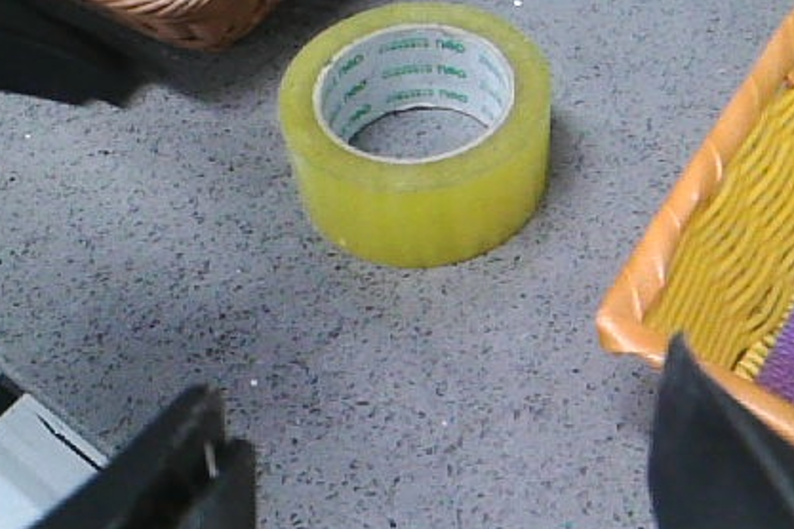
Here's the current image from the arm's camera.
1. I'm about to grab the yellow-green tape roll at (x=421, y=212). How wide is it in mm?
104 mm
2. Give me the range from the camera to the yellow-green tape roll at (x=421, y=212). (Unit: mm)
353 mm
